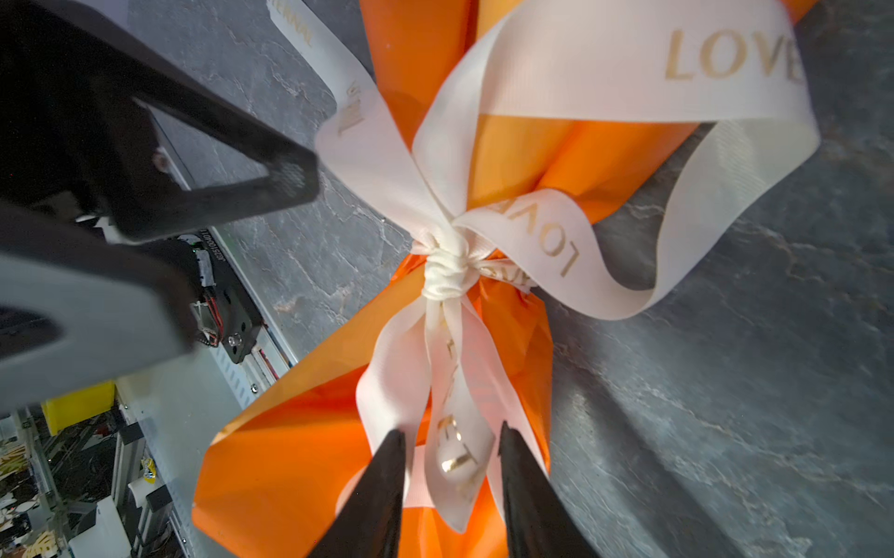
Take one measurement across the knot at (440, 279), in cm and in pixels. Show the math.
Physical size ≈ 1.6 cm
Opposite edges: (435, 300), (448, 251)
Size in pixels = √((448 - 435)² + (300 - 251)²) = 51 px
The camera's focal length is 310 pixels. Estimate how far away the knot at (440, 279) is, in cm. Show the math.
Depth = focal length · physical size / size in pixels = 310 · 1.6 / 51 = 9.7 cm
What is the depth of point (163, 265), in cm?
5.0
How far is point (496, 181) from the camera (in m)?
0.09
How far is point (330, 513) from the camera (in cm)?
10.7
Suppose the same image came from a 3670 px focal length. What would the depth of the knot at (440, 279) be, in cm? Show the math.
Depth = focal length · physical size / size in pixels = 3670 · 1.6 / 51 = 115.1 cm
